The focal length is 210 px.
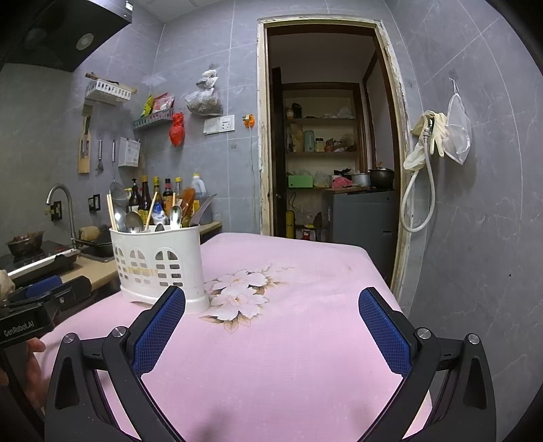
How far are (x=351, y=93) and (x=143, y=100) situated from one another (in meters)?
2.04

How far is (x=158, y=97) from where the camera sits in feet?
3.12

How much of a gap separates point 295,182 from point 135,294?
6.286 ft

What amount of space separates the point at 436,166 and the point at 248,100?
963 millimetres

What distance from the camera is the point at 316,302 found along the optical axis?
303 millimetres

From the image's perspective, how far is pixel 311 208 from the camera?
2.16m

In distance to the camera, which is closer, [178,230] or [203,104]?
[178,230]

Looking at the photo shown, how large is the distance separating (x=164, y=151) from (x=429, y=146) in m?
1.34

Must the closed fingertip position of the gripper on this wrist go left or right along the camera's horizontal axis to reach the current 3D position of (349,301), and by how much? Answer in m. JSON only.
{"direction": "right", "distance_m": 0.123}

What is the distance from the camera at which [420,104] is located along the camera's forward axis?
2.345ft

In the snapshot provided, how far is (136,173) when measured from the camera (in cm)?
103.0

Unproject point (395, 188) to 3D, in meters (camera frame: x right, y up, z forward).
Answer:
(0.678, 0.207, 0.963)

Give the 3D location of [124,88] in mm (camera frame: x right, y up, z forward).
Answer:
(-735, 704, 687)

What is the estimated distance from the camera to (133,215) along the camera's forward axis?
1.037 ft

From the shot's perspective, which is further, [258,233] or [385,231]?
[385,231]

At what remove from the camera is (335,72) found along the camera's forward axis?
1758 millimetres

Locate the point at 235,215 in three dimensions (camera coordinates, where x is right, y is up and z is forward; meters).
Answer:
(-0.173, 0.059, 1.039)

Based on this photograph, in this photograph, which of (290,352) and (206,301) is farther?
(206,301)

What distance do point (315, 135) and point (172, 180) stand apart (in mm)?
1664

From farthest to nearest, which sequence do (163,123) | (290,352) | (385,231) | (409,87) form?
1. (385,231)
2. (163,123)
3. (409,87)
4. (290,352)

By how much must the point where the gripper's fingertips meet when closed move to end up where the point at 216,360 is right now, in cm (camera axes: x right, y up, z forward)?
(-5.8, -10.8, 5.9)

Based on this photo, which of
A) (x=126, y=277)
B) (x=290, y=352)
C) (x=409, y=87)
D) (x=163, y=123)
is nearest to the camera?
(x=290, y=352)

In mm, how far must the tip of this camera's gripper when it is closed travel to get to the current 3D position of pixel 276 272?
301

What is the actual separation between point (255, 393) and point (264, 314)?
0.14 metres

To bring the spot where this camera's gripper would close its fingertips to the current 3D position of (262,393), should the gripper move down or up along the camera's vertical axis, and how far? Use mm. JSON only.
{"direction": "down", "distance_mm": 115}

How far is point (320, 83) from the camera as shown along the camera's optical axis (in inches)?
73.00

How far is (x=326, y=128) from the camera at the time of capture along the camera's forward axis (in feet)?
6.79
